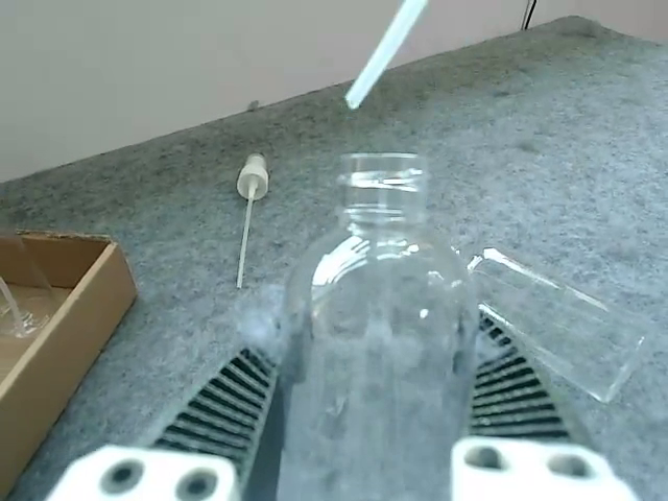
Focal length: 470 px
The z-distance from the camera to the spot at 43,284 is 29.5 cm.
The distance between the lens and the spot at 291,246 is 31.7 cm.
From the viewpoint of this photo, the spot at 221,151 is 41.9 cm away.
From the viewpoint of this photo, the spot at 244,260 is 31.0 cm away.
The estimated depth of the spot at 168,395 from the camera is 23.6 cm.
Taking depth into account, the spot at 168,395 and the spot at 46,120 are 28.6 cm apart.
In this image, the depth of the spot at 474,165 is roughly 38.3 cm.
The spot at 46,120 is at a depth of 39.4 cm.
